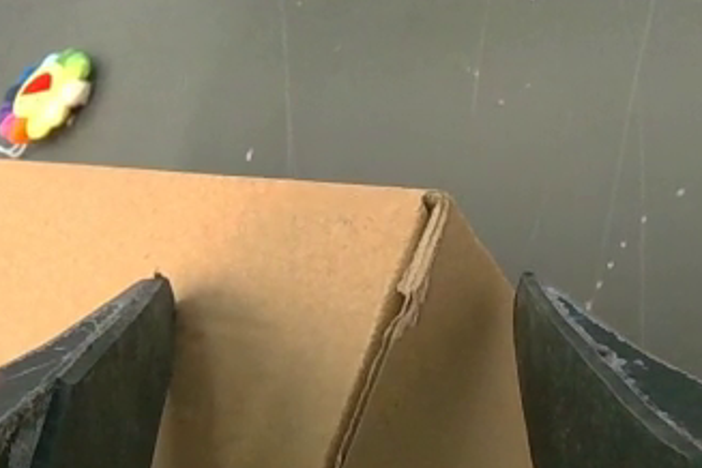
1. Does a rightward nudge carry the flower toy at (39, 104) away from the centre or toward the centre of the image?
toward the centre
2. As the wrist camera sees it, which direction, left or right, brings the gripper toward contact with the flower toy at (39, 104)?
left
